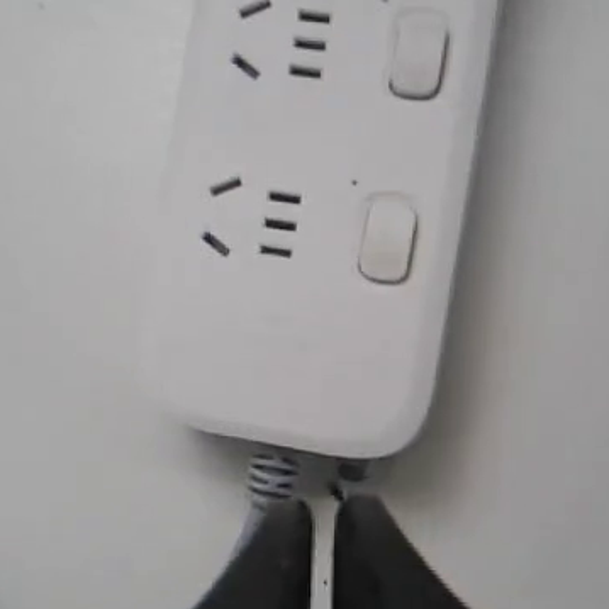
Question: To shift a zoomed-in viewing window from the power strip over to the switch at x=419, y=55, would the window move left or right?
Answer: right

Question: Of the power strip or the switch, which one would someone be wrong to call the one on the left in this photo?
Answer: the switch

